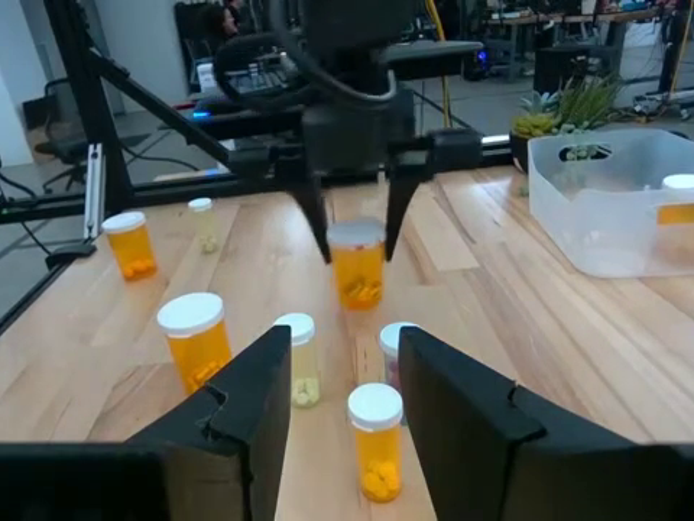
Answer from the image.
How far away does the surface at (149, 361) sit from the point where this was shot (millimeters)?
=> Measured from the camera, the surface at (149, 361) is 361 millimeters away.
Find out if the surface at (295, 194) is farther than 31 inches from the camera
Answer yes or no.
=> No.
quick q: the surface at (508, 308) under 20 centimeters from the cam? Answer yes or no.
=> No.
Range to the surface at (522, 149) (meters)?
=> The distance from the camera to the surface at (522, 149) is 0.652 meters.
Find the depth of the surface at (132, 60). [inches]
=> Measured from the camera, the surface at (132, 60) is 171.6 inches away.
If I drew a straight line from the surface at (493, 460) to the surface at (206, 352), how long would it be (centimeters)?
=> The vector from the surface at (493, 460) to the surface at (206, 352) has a length of 27.1 centimeters.
